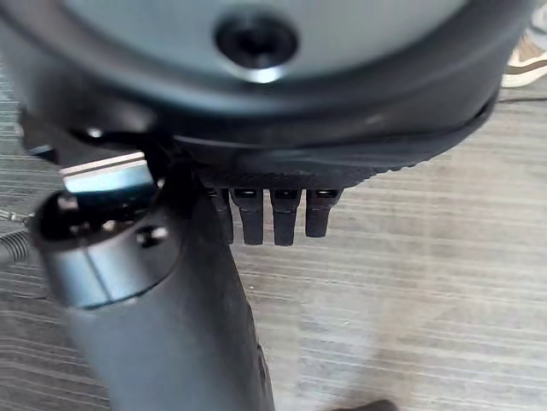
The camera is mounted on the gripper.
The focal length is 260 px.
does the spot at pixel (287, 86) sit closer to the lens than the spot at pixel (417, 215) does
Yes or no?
Yes.
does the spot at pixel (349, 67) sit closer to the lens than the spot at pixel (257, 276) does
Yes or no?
Yes.
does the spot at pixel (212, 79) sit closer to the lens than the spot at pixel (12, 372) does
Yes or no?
Yes.
